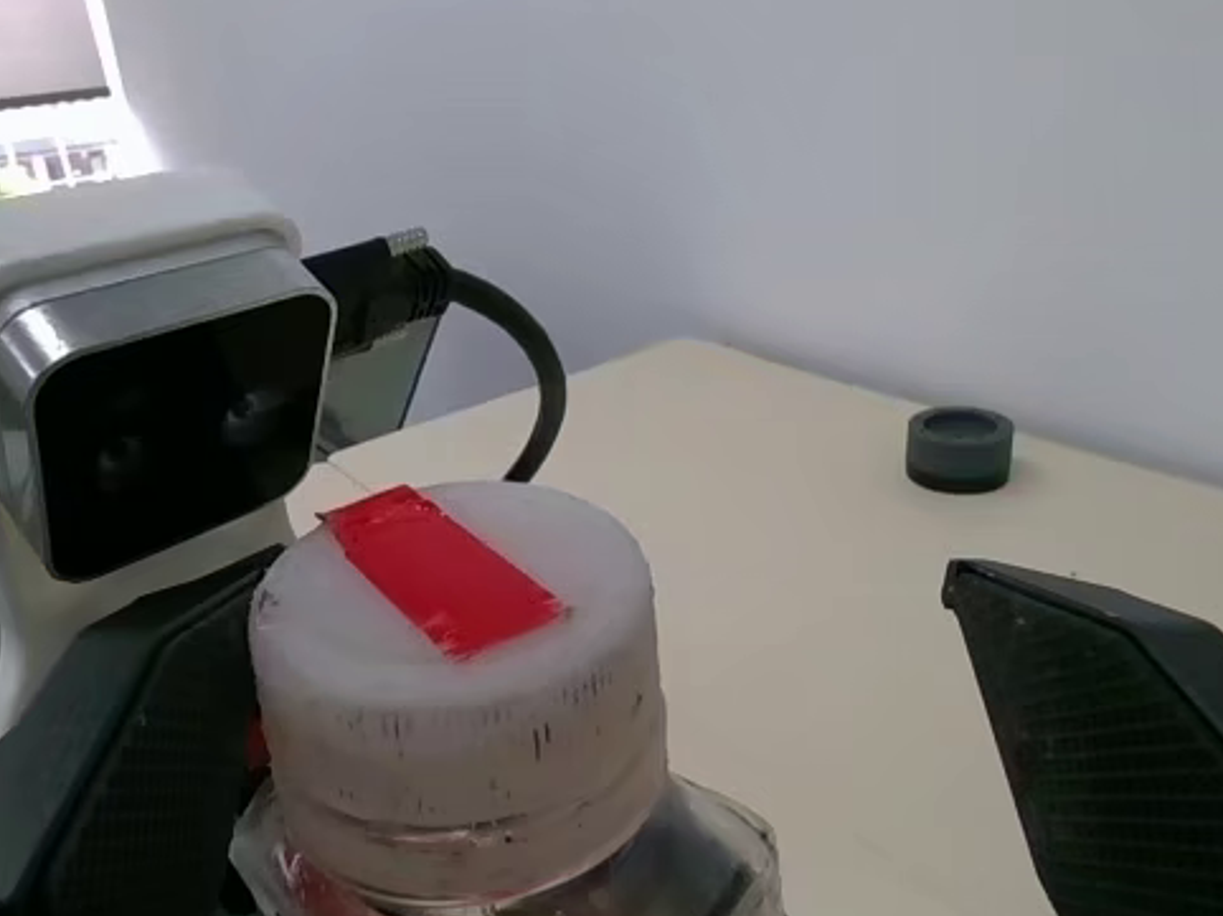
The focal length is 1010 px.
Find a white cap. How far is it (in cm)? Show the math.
Pixel: (440, 780)
Edge pixels: (264, 713), (657, 672)
Span in the image = sqrt((657 - 264)^2 + (713 - 672)^2) = 395 px
Real span: about 3.5 cm
Depth = focal length * real span / span in the image = 1010 * 3.5 / 395 = 8.9 cm
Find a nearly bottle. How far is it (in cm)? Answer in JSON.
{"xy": [473, 851], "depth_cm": 8.6}
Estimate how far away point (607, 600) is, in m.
0.090
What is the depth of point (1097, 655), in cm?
7.8
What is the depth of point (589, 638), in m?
0.085
